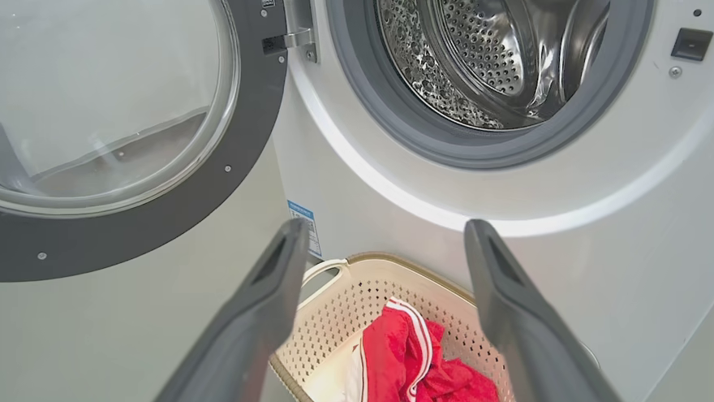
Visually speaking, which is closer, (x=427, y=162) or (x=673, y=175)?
(x=673, y=175)

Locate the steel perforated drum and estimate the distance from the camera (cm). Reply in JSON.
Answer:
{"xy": [493, 24], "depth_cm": 66.4}

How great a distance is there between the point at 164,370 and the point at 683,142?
65.4 centimetres

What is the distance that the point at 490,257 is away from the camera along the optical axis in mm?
86

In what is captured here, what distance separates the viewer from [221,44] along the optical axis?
1.303 ft

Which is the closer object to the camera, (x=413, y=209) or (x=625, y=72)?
(x=625, y=72)

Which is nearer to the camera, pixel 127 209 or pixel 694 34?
pixel 694 34

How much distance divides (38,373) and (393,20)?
0.744 metres

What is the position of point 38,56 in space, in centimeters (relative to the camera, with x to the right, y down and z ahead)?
(-24.1, -10.9, 29.9)

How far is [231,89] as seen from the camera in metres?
0.425

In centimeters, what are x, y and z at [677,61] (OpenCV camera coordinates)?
(23.0, -10.0, 27.2)

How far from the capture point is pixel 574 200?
1.223 feet

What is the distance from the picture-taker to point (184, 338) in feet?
2.010

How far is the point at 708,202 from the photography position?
0.289 metres

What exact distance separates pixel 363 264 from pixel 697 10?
42.8 centimetres

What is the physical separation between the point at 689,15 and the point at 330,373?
1.754ft

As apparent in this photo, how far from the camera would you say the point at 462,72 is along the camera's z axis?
2.389ft

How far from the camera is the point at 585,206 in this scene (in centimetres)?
36.7
